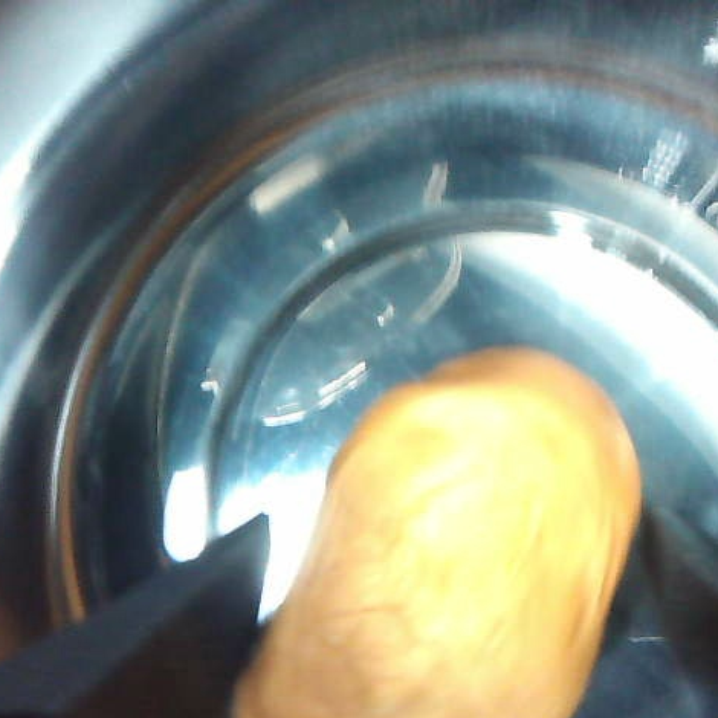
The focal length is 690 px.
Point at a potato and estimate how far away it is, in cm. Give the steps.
Position in the image: (446, 607)
Edges: (321, 513), (603, 631)
Span in the image = sqrt((603 - 321)**2 + (631 - 513)**2) = 306 px
True span ~ 4.2 cm
Distance = focal length * true span / span in the image = 690 * 4.2 / 306 = 9.5 cm
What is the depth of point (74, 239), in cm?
13.1
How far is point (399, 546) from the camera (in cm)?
9.2
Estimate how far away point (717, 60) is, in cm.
11.6
